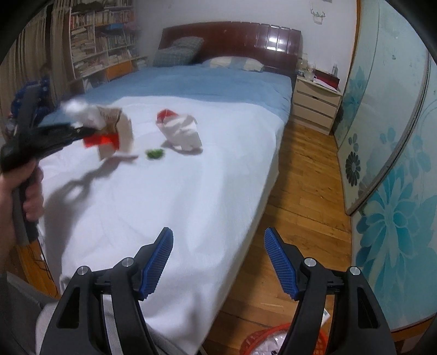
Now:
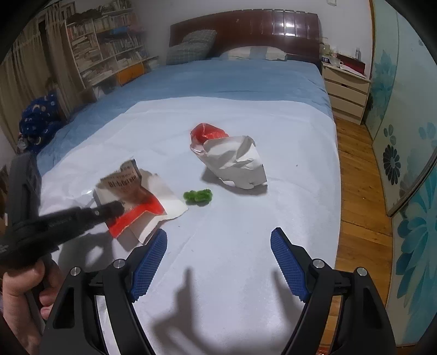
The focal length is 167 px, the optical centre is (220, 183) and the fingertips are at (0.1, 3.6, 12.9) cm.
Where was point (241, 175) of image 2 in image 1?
[184, 140]
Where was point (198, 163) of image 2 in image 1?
[162, 137]
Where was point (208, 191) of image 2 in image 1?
[162, 150]
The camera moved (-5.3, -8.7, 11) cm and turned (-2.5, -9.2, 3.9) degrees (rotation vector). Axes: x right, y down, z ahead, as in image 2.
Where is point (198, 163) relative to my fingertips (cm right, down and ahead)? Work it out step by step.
Match in image 1: (162, 137)
Lens distortion: too large to triangulate
Depth by eye ~ 27.9 cm
Right of the camera = (x - centre x) * depth / focal length = (198 - 220) * 27.9 / 167 = -3.7 cm
Down from the camera = (y - centre y) * depth / focal length = (163 - 183) * 27.9 / 167 = -3.3 cm
Offset = (right, down, depth) - fingertips = (-3.7, -3.3, 27.9) - (0.1, 3.6, 12.9) = (-3.8, -6.9, 15.0) cm
Between the fingers? no
